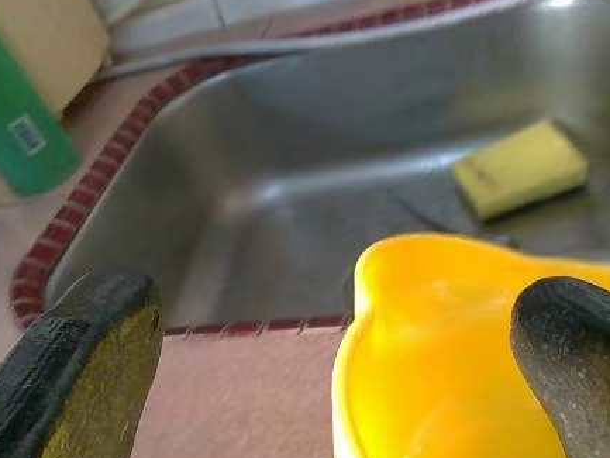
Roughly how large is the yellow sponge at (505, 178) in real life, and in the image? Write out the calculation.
Real size ≈ 9.5 cm
Endpoints: (465, 197), (574, 148)
Size in the image = √((574 - 465)² + (197 - 148)²) = 120 px
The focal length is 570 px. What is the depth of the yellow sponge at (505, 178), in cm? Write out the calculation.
Depth = focal length × real size / size in the image = 570 × 9.5 / 120 = 45.1 cm
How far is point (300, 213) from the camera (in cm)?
57.5
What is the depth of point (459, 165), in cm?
50.7
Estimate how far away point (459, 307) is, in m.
0.16
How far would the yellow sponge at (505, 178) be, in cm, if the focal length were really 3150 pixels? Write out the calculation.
Depth = focal length × real size / size in the image = 3150 × 9.5 / 120 = 249.4 cm
